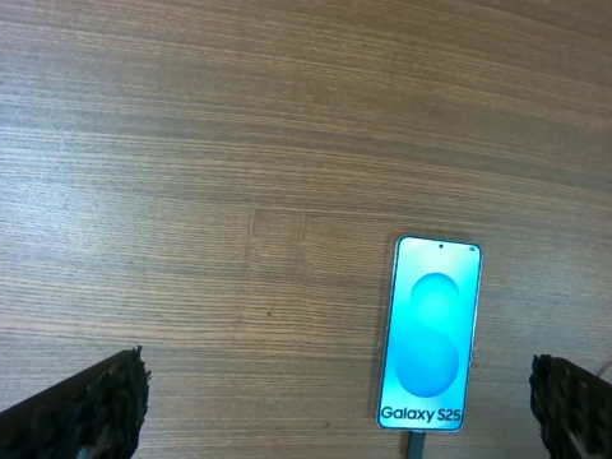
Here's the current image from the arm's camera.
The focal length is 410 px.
[request] How wide is the phone from the gripper's point of view (centimeters)?
[reply] Around 6.7 centimetres.
[request] please estimate depth for the phone
Answer in centimeters.
[reply] Around 31.7 centimetres.
[request] How long do you think the phone is (centimeters)?
[reply] Around 14.5 centimetres.
